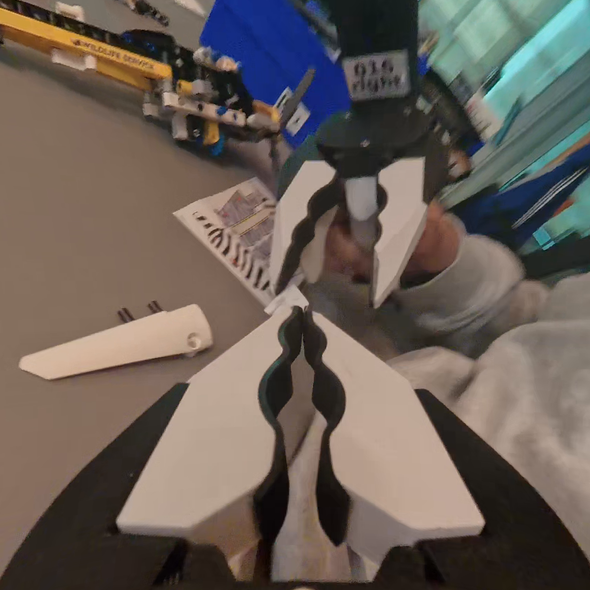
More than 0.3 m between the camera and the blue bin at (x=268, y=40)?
Yep.
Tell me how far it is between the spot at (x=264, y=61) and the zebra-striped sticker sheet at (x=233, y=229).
Approx. 0.282 m.
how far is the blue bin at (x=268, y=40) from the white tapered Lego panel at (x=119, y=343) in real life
Approx. 0.436 m.
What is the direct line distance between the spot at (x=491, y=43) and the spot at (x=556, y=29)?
Approx. 0.711 m.
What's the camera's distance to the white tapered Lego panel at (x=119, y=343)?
Approx. 0.180 m.
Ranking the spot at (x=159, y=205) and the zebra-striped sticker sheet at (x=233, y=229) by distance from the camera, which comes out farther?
The zebra-striped sticker sheet at (x=233, y=229).
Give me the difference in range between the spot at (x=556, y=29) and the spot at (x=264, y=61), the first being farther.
Approx. 4.522 m.
